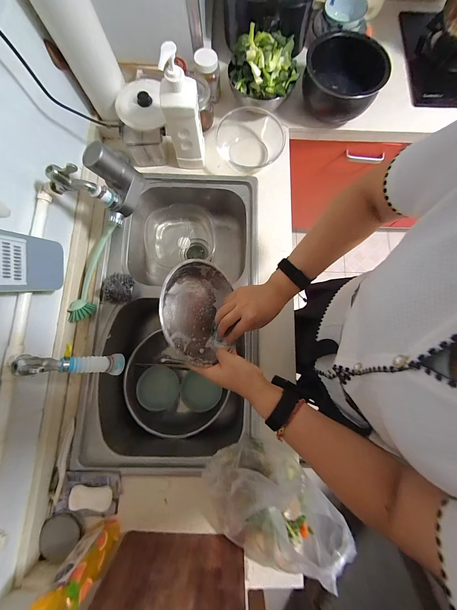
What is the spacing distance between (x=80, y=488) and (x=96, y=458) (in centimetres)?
5.8

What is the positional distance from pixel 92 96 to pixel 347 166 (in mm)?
842

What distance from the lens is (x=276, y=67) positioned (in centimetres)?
58.8

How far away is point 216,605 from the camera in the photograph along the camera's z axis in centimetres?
43.8

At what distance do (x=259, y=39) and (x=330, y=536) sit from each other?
3.718 ft

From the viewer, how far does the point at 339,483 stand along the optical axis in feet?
1.06

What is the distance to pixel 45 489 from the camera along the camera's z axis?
58.2 centimetres

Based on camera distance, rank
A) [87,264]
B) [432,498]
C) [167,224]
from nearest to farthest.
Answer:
[432,498]
[87,264]
[167,224]

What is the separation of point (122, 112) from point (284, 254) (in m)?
0.56

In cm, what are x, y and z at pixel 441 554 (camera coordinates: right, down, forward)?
(18.9, 21.7, 22.1)

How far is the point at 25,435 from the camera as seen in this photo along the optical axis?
0.56m

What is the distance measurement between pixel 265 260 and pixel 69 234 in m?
0.51

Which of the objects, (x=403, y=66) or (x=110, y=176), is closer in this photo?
(x=110, y=176)

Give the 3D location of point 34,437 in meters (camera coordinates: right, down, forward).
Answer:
(-0.419, 0.282, 0.572)

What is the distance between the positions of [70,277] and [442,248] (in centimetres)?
71.8

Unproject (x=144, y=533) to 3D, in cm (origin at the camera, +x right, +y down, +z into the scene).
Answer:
(-18.0, 49.1, 57.8)

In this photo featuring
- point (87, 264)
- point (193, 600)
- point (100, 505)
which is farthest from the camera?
point (87, 264)

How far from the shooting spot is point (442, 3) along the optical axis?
0.75 meters

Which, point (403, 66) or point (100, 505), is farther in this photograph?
point (403, 66)

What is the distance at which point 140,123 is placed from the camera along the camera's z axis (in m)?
0.60

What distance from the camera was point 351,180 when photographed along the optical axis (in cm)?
90.5

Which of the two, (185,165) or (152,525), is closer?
(152,525)

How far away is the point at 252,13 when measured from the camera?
2.070ft
